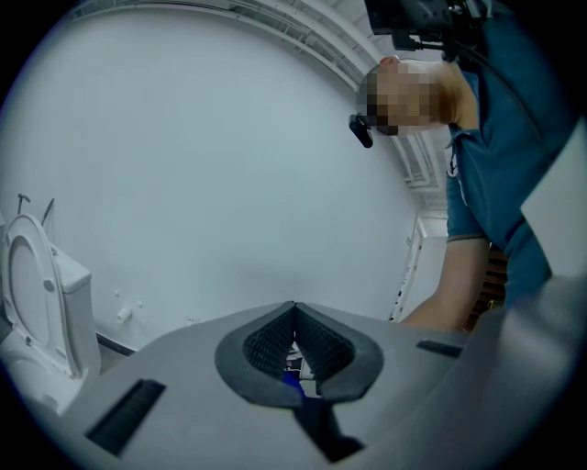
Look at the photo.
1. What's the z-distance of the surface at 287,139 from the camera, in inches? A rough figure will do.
Approx. 29 in
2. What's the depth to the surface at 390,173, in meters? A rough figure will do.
Approx. 1.29 m
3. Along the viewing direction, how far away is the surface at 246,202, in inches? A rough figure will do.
Approx. 26 in
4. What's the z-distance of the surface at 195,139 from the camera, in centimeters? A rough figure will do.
Approx. 51 cm
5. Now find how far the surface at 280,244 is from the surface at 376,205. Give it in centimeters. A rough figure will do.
Approx. 101 cm
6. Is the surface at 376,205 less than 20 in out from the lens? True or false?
False
